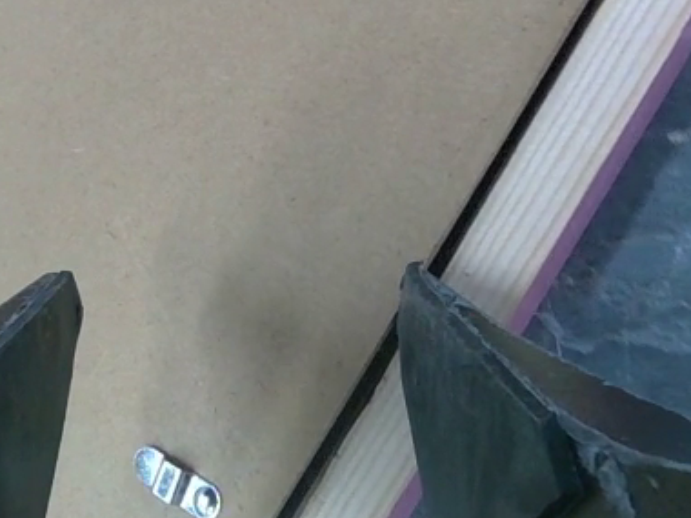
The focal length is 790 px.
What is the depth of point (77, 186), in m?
0.216
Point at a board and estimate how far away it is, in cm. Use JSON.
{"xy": [108, 22], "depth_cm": 22.2}
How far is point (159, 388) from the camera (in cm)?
19.3
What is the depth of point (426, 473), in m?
0.123
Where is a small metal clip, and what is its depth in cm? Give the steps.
Location: (173, 482)
Edges: (135, 459), (218, 512)
Size in the image = √((218 − 135)² + (512 − 459)²) = 98 px
True size ≈ 2.5 cm
Depth = focal length × true size ÷ size in the image = 790 × 2.5 ÷ 98 = 20.2 cm
